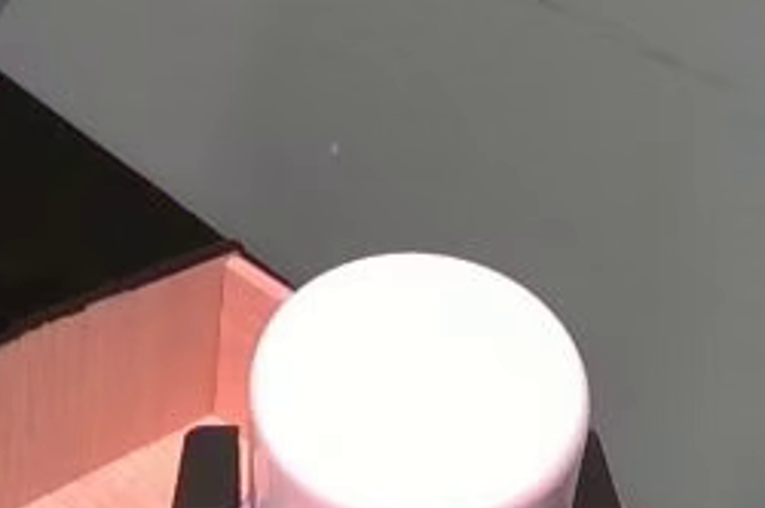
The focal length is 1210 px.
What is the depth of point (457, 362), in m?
0.125
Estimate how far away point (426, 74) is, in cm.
50.0
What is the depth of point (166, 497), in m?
0.326
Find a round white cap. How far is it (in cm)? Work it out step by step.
Pixel: (414, 384)
Edges: (255, 452), (579, 452)
Size in the image = 579 - 255 = 324 px
Physical size ≈ 3.2 cm
Distance = focal length * physical size / size in the image = 1210 * 3.2 / 324 = 12.0 cm
